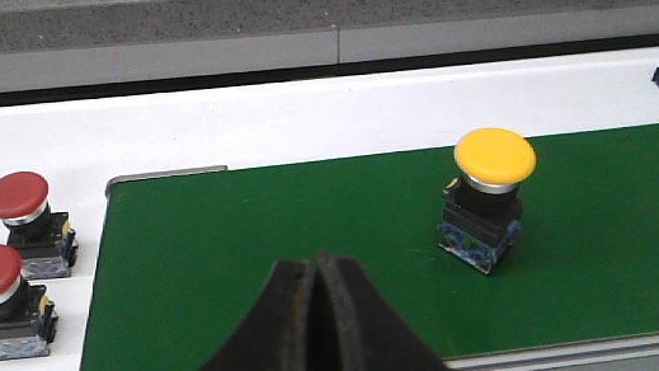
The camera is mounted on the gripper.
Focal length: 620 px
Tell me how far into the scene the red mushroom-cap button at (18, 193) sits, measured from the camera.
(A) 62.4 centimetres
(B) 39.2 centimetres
(B) 39.2 centimetres
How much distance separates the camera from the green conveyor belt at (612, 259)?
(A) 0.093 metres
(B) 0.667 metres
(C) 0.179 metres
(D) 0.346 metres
(D) 0.346 metres
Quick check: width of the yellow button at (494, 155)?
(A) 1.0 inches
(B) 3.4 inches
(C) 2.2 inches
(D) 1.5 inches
(D) 1.5 inches
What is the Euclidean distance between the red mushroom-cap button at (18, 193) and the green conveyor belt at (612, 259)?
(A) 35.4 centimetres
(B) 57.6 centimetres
(A) 35.4 centimetres
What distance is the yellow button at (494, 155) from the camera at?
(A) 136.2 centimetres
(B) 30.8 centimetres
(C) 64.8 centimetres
(B) 30.8 centimetres
